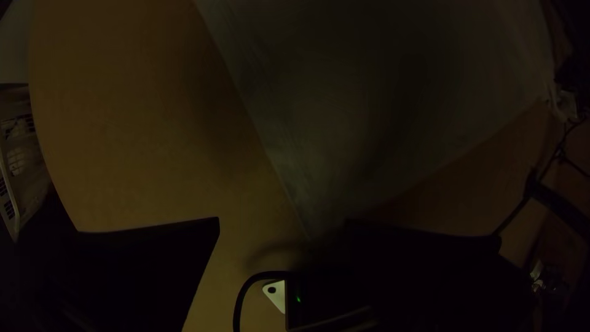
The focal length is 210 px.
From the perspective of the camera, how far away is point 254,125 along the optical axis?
129mm

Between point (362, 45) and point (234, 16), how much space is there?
0.083 metres

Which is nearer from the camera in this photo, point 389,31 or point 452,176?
point 389,31

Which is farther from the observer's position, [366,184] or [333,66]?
[366,184]

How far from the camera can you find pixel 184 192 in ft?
0.468

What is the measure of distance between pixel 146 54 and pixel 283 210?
0.494 feet

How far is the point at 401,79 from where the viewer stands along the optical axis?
11.8 centimetres

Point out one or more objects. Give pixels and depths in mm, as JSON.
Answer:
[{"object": "t-shirt", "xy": [344, 123], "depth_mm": 128}]

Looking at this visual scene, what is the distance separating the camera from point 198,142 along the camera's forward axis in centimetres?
13.2

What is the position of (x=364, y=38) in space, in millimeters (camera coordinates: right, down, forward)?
(53, -84, 110)

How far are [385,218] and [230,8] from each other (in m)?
0.186

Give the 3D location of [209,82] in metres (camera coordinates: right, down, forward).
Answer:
(-0.045, -0.054, 0.120)

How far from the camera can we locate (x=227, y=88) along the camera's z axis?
12.2 cm

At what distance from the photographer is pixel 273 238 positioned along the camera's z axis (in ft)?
0.504

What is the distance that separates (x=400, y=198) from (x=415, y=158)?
0.106ft

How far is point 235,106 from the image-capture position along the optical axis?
0.410 ft

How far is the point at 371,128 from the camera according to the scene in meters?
0.129
